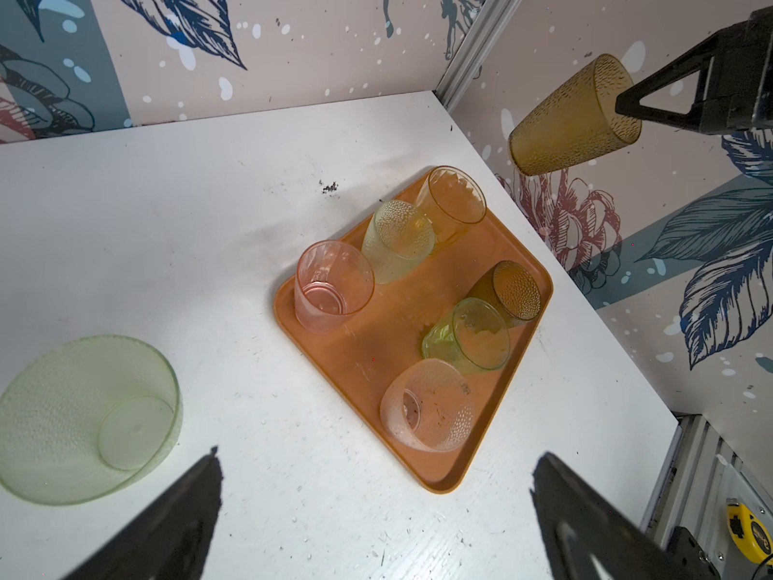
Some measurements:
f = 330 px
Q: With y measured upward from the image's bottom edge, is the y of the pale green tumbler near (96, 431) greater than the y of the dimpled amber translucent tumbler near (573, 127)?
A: no
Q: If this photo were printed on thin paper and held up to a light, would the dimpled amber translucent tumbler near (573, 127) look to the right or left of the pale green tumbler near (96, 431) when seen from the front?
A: right
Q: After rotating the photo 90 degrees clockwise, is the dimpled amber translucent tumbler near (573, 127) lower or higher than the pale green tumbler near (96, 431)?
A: lower
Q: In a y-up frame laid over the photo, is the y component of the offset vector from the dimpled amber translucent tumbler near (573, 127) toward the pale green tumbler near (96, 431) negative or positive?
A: negative
